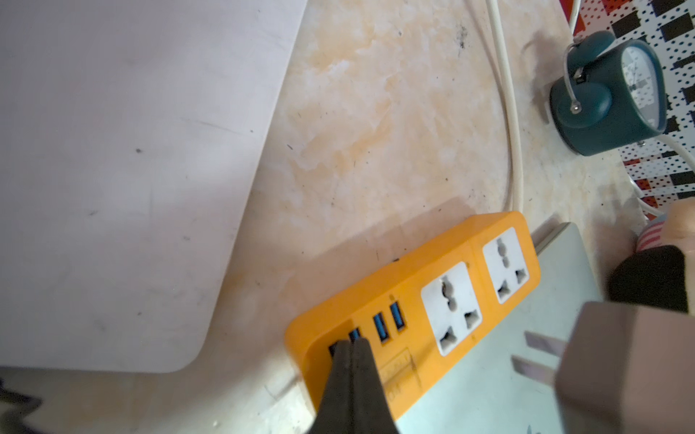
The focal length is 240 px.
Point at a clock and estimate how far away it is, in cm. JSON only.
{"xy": [609, 94], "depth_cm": 20.6}
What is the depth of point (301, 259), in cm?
12.5
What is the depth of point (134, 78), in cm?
9.0
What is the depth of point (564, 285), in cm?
20.1
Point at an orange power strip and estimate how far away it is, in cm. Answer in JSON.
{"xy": [423, 309], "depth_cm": 11.7}
